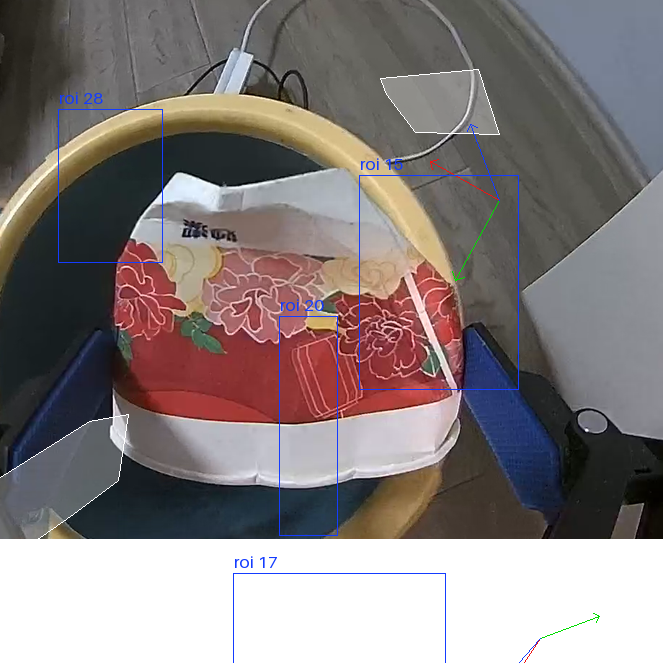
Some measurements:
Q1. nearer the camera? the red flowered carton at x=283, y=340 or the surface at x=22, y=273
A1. The red flowered carton at x=283, y=340.

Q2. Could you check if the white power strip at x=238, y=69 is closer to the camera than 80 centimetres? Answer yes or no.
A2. Yes.

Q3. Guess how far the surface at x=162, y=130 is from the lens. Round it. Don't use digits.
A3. Twenty-two centimetres.

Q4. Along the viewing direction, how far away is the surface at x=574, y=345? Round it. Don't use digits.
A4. Thirty-four centimetres.

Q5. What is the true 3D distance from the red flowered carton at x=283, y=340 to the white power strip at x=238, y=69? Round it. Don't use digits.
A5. Forty-five centimetres.

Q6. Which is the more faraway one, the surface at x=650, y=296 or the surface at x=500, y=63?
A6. The surface at x=500, y=63.

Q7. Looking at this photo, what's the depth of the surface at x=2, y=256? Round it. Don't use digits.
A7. Twenty centimetres.

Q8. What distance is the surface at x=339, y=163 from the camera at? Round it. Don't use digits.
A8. Twenty centimetres.

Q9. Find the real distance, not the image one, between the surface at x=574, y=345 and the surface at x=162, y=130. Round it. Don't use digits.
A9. Thirty-six centimetres.

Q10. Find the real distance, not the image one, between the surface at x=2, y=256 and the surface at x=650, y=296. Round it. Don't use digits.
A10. Thirty-eight centimetres.

